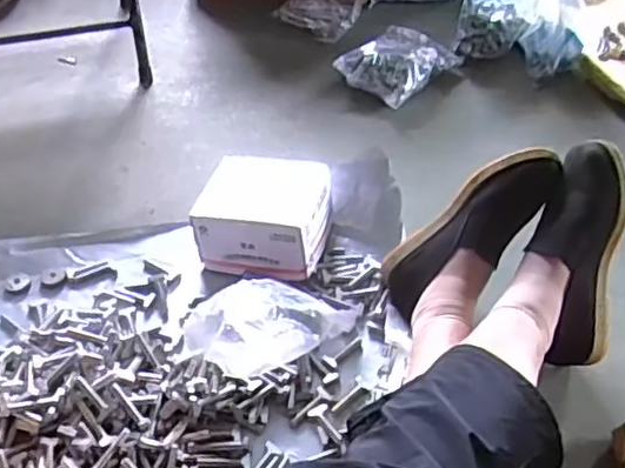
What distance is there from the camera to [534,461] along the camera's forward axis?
55.9 centimetres

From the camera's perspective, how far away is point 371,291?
34.25 inches

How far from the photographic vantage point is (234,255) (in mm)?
866

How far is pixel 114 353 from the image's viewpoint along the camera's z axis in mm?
767

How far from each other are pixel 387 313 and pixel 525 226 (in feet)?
0.625

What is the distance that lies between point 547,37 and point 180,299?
793 millimetres

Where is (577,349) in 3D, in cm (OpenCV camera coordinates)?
(28.7, 12.6, 76.3)

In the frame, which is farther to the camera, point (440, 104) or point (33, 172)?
point (440, 104)

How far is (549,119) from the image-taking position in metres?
1.142

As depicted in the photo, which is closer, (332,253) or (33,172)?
(332,253)

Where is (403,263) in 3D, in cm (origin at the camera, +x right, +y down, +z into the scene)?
(10.8, 3.6, 83.8)

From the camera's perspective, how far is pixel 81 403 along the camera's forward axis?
0.706 metres

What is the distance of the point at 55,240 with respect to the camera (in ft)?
3.065

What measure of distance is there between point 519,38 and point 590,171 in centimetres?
57.1

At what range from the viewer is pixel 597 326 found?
75.8 centimetres

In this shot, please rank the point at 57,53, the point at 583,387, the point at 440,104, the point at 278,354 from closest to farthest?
the point at 278,354 < the point at 583,387 < the point at 440,104 < the point at 57,53

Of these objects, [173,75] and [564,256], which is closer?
[564,256]

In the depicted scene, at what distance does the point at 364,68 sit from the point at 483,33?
0.233 metres

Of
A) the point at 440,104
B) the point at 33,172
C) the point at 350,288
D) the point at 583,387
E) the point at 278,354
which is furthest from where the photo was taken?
the point at 440,104

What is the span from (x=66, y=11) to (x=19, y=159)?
1.625 ft

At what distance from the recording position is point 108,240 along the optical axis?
939 millimetres

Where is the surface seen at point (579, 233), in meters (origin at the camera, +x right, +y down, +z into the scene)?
(0.282, -0.001, 0.742)

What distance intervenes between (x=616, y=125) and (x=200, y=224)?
0.689 m
